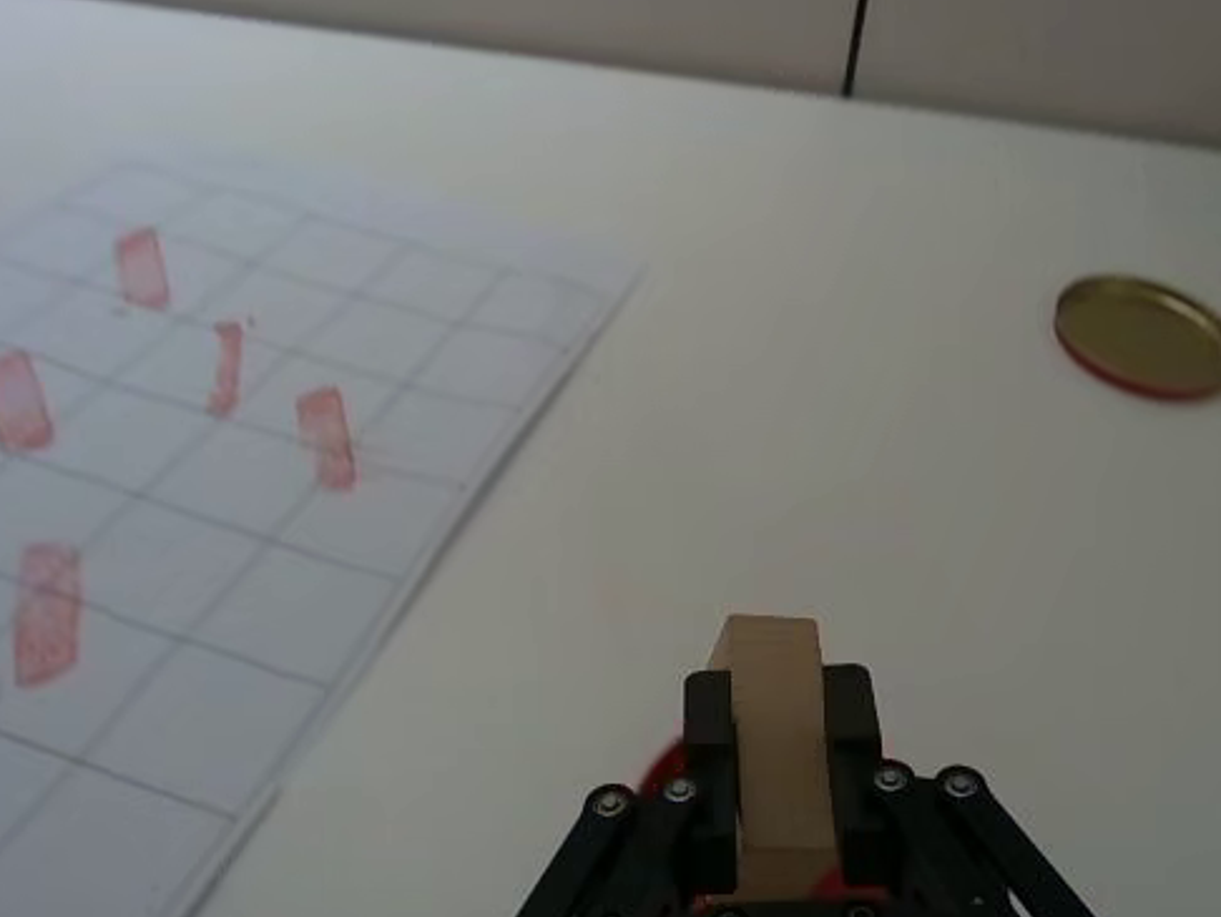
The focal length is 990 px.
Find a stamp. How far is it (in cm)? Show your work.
Location: (770, 707)
Edges: (740, 758), (827, 750)
Apparent size = √((827 − 740)² + (758 − 750)²) = 87 px
True size ≈ 1.4 cm
Depth = focal length × true size / apparent size = 990 × 1.4 / 87 = 15.9 cm
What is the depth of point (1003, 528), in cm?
28.6
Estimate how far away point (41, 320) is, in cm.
30.1
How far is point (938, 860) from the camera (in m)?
0.14
